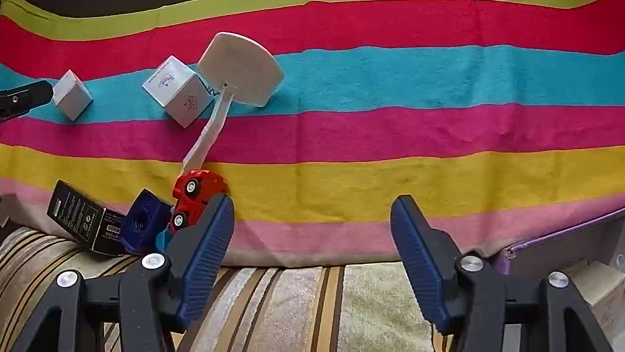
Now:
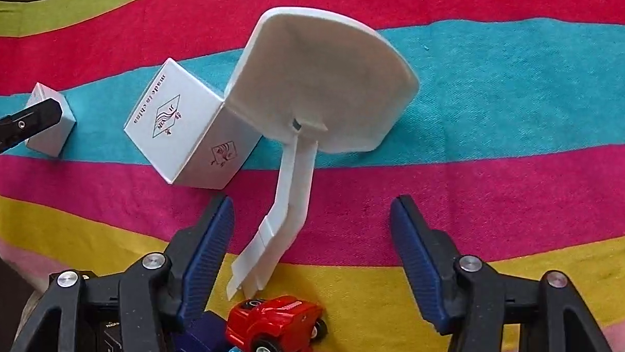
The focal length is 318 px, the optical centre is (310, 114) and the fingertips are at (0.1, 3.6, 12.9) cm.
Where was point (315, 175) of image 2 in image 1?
[230, 114]
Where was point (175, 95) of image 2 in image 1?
[173, 69]
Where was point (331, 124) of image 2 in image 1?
[240, 88]
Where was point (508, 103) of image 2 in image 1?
[336, 87]
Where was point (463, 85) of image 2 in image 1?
[312, 78]
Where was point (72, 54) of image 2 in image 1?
[95, 58]
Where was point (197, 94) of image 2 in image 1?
[183, 70]
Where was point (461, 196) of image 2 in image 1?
[302, 127]
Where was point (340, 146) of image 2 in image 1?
[245, 101]
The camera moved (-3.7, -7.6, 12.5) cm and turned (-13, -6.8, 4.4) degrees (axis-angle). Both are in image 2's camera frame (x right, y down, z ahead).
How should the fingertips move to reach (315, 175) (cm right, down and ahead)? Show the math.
Match in image 1: (230, 114)
Lens distortion: small
Corrected for the turn = (230, 114) rotated by (13, 6.8, -4.4) degrees = (265, 46)
Disparity in y = 46 - 175 = -129 px
Pixels from centre = 46 - 114 = -68 px
Depth = (focal length × move down - pixels from centre × move ahead) / disparity = (318 × (-7.6) - (-68) × 12.5) / (-129) = (-2416.8 - (-850)) / (-129) = -1566.8 / (-129) = 12.1 cm
Right of the camera = (x - centre x) × depth / focal length = (315 - 310) × 12.1 / 318 = 0.2 cm
Down from the camera = (y - centre y) × depth / focal length = (175 - 114) × 12.1 / 318 = 2.3 cm
From the fingertips = (right, down, depth) - fingertips = (0.2, 2.3, 12.1) - (0.1, 3.6, 12.9) = (0.1, -1.3, -0.8) cm
Between the fingers? maybe
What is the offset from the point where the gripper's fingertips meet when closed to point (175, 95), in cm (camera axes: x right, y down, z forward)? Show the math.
Match in image 1: (173, 69)
Lens distortion: small
Corrected for the turn = (173, 69) rotated by (13, 6.8, -4.4) degrees = (204, 5)
Disparity in y = 5 - 95 = -90 px
Pixels from centre = 5 - 114 = -109 px
Depth = (focal length × move down - pixels from centre × move ahead) / disparity = (318 × (-7.6) - (-109) × 12.5) / (-90) = (-2416.8 - (-1362.5)) / (-90) = -1054.3 / (-90) = 11.7 cm
Right of the camera ≈ -5.4 cm
Down from the camera ≈ -0.8 cm
From the fingertips = (right, down, depth) - fingertips = (-5.4, -0.8, 11.7) - (0.1, 3.6, 12.9) = (-5.5, -4.4, -1.2) cm
Between the fingers? no
